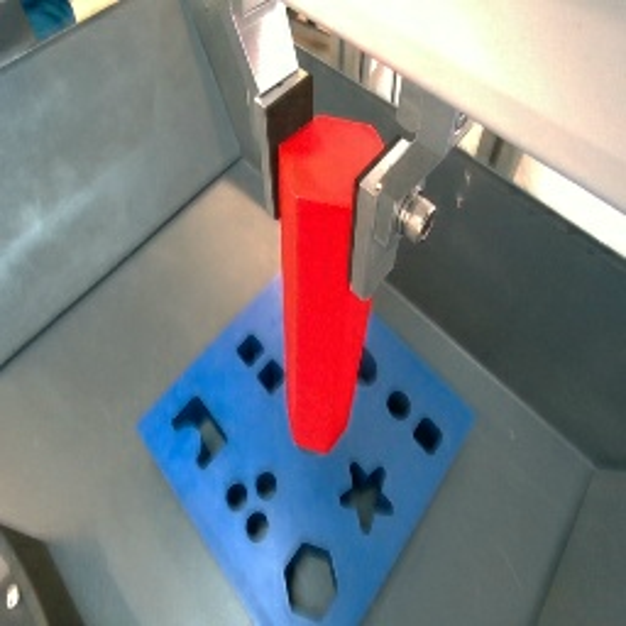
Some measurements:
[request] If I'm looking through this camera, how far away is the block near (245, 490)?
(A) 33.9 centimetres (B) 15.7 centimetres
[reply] (A) 33.9 centimetres
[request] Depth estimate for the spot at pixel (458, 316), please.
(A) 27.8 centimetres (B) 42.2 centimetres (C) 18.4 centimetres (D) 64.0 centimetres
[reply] (B) 42.2 centimetres
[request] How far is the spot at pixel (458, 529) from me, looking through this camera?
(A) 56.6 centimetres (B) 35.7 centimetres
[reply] (B) 35.7 centimetres
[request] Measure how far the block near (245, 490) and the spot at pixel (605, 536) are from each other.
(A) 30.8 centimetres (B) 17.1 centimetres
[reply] (A) 30.8 centimetres
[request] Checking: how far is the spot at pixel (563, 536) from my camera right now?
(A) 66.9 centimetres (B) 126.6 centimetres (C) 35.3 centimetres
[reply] (C) 35.3 centimetres
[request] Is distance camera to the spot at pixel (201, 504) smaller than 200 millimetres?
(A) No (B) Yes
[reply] (A) No
